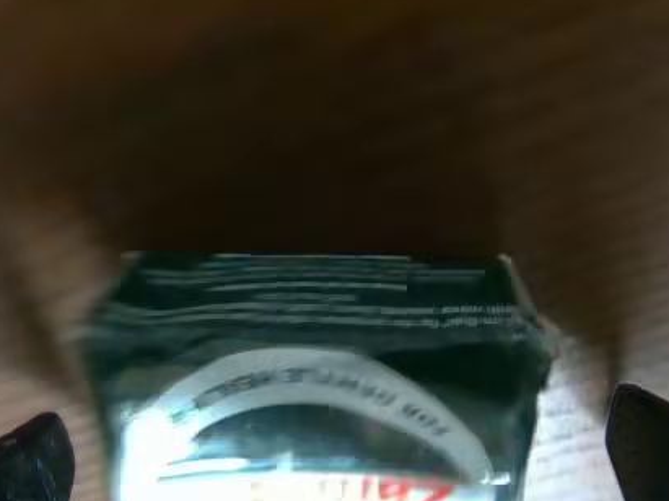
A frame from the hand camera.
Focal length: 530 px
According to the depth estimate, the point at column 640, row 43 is 7 centimeters from the camera.
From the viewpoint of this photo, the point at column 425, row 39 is 8 centimeters away.
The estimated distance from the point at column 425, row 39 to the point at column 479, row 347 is 4 centimeters.
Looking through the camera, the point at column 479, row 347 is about 7 centimeters away.
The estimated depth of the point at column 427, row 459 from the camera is 7 centimeters.
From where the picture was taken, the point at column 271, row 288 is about 7 centimeters away.
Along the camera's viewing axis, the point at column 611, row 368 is 10 centimeters out.
